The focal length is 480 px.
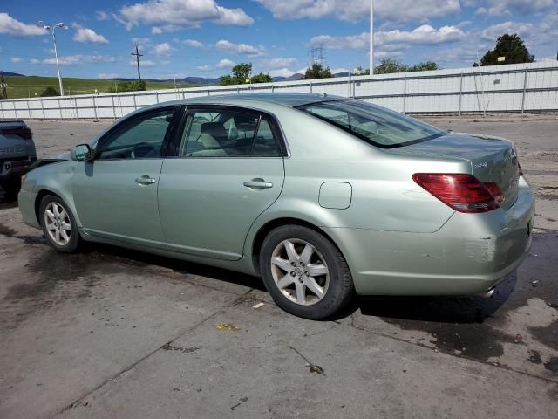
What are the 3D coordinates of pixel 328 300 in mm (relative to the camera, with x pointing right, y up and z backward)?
(342, -633, -3330)

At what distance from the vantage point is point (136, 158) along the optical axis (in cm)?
434

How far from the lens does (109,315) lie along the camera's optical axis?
3.71m

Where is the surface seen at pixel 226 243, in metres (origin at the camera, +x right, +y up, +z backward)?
(-0.41, -0.26, -3.76)

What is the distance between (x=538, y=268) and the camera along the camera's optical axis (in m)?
4.29

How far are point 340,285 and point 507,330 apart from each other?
1167 millimetres

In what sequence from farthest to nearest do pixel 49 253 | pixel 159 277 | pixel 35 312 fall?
pixel 49 253, pixel 159 277, pixel 35 312

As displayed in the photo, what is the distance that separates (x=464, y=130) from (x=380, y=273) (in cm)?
1633

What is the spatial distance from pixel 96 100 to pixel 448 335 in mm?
40396

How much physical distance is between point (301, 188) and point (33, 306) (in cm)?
246

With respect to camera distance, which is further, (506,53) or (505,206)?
(506,53)

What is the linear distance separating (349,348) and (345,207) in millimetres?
904

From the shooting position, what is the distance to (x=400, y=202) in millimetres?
2912

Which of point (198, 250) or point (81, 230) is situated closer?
point (198, 250)

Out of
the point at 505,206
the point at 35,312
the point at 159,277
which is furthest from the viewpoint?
the point at 159,277

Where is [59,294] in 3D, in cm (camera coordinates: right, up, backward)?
(-191, -74, -418)

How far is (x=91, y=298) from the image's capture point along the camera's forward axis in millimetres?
4070

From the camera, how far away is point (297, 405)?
8.30ft

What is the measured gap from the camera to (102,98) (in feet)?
126

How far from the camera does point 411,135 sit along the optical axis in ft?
12.1

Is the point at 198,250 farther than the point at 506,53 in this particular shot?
No

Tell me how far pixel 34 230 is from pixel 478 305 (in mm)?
5603

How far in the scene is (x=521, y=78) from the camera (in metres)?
23.6
